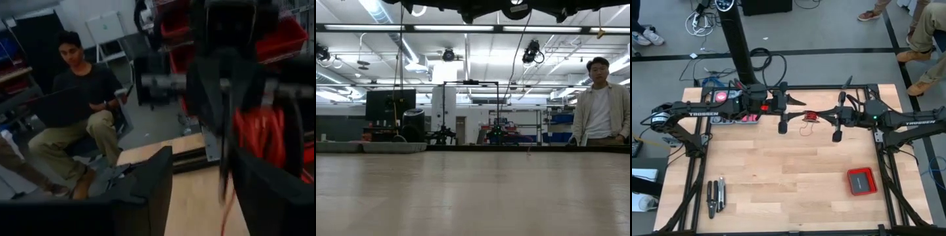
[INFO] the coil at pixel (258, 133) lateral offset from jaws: Right: 3.4 cm
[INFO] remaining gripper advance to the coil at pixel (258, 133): 1.9 cm
